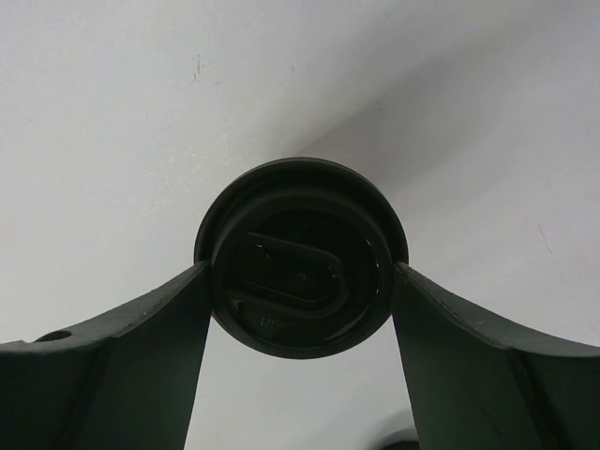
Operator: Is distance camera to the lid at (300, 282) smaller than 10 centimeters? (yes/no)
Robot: no
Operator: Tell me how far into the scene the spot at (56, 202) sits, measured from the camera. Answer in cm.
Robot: 23.7 centimeters
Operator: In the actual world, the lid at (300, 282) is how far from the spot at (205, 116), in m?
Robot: 0.128 meters
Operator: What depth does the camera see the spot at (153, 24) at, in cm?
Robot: 20.5 centimeters
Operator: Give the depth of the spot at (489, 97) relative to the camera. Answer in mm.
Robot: 216 millimeters
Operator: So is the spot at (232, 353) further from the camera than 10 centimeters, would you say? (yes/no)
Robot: yes
